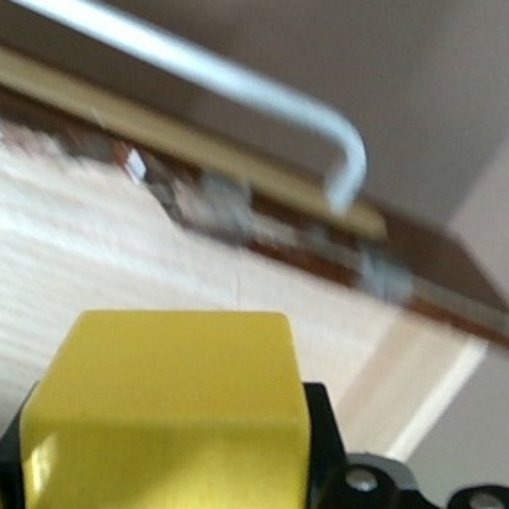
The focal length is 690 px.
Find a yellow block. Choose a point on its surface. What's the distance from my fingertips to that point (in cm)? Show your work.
Where the fingertips would meet: pixel (183, 420), depth ≈ 16.4 cm
Yellow block: pixel (166, 429), depth ≈ 11.7 cm
Forward = object depth - fingertip depth = 11.7 - 16.4 = -4.7 cm
Right of the fingertips ≈ 0.0 cm
Down from the fingertips ≈ -1.5 cm
Total distance = sqrt(forward^2 + right^2 + down^2) = sqrt((-4.7)^2 + 0.0^2 + (-1.5)^2) = 4.9 cm
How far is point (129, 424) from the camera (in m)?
0.117
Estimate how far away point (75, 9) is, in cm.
27.9
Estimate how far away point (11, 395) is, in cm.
35.0
